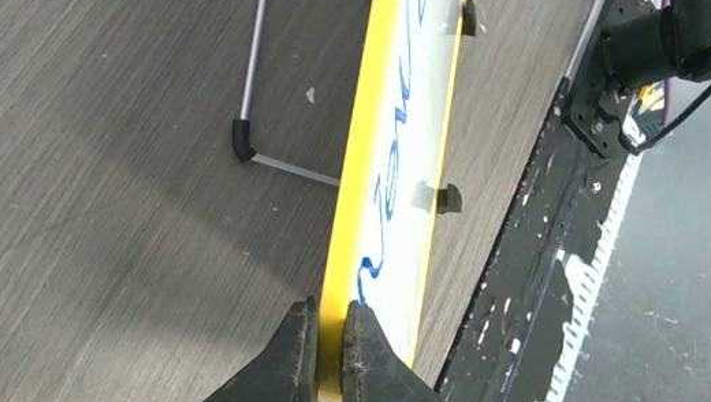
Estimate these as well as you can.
What's the range from the camera to the spot at column 357, row 378?
A: 164 millimetres
B: 92 millimetres
C: 51 millimetres
D: 292 millimetres
Answer: B
closer one? the spot at column 118, row 30 / the spot at column 512, row 118
A: the spot at column 118, row 30
B: the spot at column 512, row 118
Answer: A
Which is at less depth: the spot at column 0, row 171 or the spot at column 270, row 301?
A: the spot at column 270, row 301
B: the spot at column 0, row 171
Answer: B
Given the spot at column 79, row 93 and the spot at column 479, row 302, return the one farther from the camera.
A: the spot at column 479, row 302
B: the spot at column 79, row 93
Answer: A
Please estimate how far the spot at column 512, row 118 lies from the spot at column 270, row 301.
A: 270 millimetres
B: 551 millimetres
Answer: A
